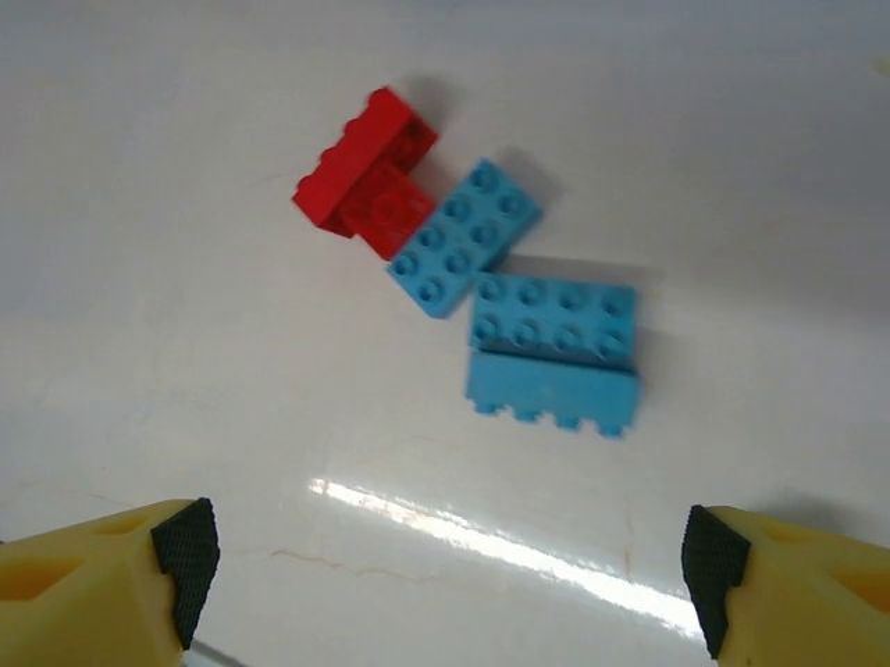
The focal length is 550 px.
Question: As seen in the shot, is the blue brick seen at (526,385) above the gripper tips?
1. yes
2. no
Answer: 1

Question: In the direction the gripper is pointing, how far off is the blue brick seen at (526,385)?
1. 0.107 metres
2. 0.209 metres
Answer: 1

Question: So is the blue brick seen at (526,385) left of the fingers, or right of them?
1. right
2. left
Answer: 1

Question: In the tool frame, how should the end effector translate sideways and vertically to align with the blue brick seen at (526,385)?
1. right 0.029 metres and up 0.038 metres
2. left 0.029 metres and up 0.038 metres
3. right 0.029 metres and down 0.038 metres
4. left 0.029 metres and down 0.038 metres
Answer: 3

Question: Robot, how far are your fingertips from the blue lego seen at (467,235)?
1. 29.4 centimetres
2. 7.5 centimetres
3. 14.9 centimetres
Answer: 3

